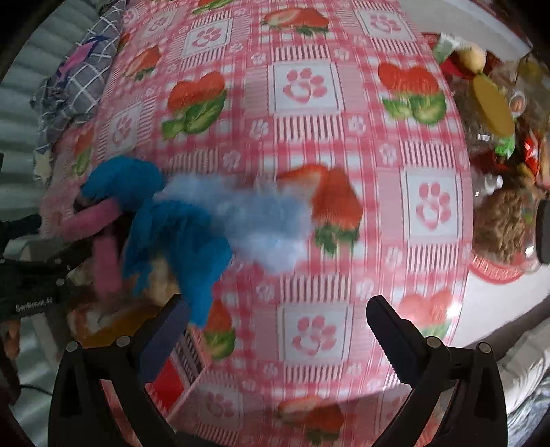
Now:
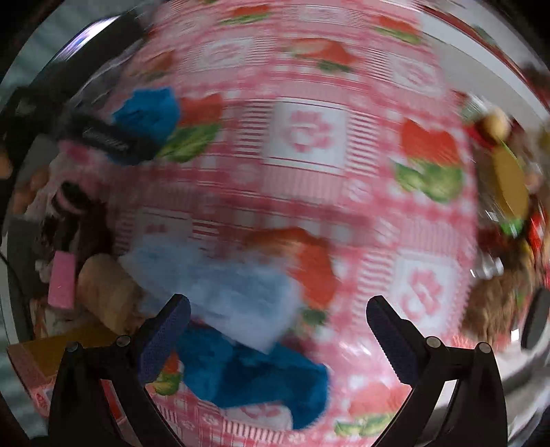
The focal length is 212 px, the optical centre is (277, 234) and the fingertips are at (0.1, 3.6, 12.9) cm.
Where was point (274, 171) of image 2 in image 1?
[283, 122]
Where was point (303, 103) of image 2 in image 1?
[292, 64]
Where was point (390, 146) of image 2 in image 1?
[375, 85]
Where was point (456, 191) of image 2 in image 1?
[440, 114]
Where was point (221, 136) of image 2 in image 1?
[229, 104]
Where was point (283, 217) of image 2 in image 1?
[300, 157]
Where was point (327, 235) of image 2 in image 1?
[340, 165]
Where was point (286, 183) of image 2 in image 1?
[296, 130]
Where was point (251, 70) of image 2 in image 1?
[238, 45]
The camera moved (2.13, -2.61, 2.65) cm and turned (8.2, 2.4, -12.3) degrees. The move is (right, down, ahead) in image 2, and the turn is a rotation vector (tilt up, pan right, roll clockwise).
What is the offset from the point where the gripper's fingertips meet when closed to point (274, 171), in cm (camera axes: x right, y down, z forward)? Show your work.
Match in image 1: (283, 122)
Lens distortion: too large to triangulate
Depth ≈ 17.8 cm
Right of the camera ≈ -0.3 cm
Down from the camera ≈ -5.5 cm
From the fingertips = (right, down, depth) − fingertips = (-0.3, -5.5, 17.8) − (0.1, 3.6, 12.9) = (-0.4, -9.1, 4.9) cm
Is that point where the fingertips would close? no
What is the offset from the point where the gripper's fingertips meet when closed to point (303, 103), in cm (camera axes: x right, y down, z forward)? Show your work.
Match in image 1: (292, 64)
Lens distortion: too large to triangulate
Depth ≈ 18.0 cm
Right of the camera ≈ 2.6 cm
Down from the camera ≈ -13.0 cm
From the fingertips = (right, down, depth) − fingertips = (2.6, -13.0, 18.0) − (0.1, 3.6, 12.9) = (2.5, -16.6, 5.1) cm
Is that point where the fingertips would close? no
